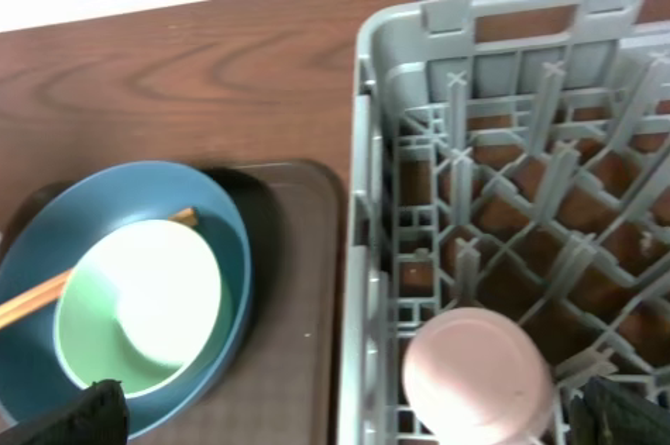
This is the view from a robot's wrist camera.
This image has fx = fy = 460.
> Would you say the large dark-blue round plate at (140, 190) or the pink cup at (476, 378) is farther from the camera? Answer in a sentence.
Of the large dark-blue round plate at (140, 190) and the pink cup at (476, 378), the one with the larger depth is the large dark-blue round plate.
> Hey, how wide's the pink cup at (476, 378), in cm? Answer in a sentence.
The estimated width of the pink cup at (476, 378) is 6.3 centimetres.
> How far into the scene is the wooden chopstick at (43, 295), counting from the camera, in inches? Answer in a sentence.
The camera sees the wooden chopstick at (43, 295) at a depth of 12.6 inches.
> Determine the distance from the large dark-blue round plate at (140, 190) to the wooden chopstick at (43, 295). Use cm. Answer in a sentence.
The wooden chopstick at (43, 295) lies at a distance from the large dark-blue round plate at (140, 190) of about 10.2 centimetres.
